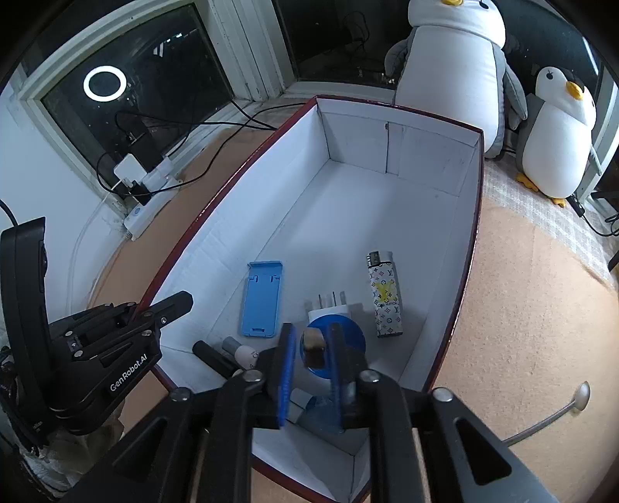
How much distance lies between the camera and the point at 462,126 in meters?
0.167

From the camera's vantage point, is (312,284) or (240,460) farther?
(312,284)

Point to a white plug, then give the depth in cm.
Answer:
(331, 308), 19.6 cm

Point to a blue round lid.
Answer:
(350, 337)

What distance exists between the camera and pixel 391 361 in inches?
7.40

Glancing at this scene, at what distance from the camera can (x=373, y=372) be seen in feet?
0.255

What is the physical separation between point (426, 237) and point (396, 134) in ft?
0.392

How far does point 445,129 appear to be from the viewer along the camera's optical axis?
7.11 inches

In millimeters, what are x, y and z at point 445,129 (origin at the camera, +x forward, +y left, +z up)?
(181, -135, 139)

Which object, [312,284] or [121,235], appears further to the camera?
[121,235]

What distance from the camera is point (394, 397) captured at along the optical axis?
0.065 m

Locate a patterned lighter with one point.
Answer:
(385, 296)

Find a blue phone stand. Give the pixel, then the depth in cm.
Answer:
[261, 300], 23.3 cm

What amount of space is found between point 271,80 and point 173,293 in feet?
1.729

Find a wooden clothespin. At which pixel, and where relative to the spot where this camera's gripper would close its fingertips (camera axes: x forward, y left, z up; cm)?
[312, 346], offset (-1.8, 0.0, -0.1)

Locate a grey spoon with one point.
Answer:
(582, 396)

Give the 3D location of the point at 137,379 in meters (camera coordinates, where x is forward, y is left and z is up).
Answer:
(0.097, 0.096, -0.062)

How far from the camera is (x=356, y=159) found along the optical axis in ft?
0.948

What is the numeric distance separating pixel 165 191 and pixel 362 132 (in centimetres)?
32.7

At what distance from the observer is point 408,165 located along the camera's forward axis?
253mm

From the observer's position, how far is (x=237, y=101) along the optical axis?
0.461 meters

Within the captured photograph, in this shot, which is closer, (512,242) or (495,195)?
(512,242)

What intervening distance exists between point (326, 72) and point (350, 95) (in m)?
0.099
